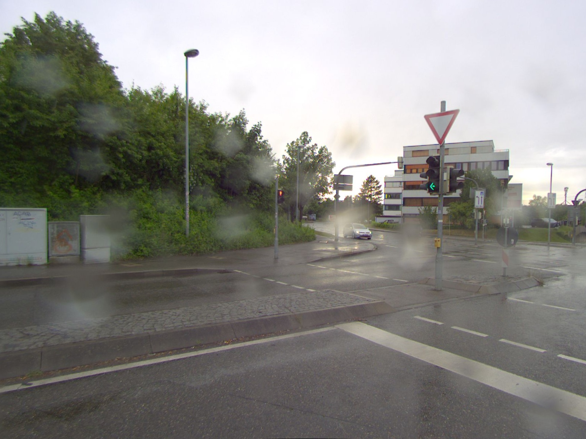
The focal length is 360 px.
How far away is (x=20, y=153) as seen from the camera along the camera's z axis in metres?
13.1

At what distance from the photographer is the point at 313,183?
150 ft

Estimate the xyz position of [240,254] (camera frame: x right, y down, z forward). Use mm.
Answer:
(-2095, 1360, 14637)

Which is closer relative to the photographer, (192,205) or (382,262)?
(382,262)

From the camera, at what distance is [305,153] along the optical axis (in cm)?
4928

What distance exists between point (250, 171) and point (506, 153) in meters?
55.5

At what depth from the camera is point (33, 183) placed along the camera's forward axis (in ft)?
44.4

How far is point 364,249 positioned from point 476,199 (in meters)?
17.8

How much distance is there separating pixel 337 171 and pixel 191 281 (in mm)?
16913

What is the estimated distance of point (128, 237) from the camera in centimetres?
1283

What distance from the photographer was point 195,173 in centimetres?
2030

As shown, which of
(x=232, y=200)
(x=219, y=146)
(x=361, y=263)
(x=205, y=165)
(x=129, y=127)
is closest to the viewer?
(x=361, y=263)

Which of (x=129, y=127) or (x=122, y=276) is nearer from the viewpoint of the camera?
(x=122, y=276)

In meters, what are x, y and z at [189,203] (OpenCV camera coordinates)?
(-5.37, -0.79, 19.06)

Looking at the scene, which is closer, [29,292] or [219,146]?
[29,292]

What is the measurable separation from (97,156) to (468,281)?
13.7 m

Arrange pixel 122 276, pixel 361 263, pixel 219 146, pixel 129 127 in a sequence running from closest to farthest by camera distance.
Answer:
pixel 122 276
pixel 361 263
pixel 129 127
pixel 219 146

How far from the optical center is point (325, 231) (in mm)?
36669

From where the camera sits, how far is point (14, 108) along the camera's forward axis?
42.5ft

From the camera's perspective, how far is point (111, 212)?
14007 millimetres

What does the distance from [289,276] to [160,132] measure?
11.9 m

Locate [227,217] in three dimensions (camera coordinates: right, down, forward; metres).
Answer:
(-3.58, -0.11, 20.06)

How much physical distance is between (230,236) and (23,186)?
8.06 metres
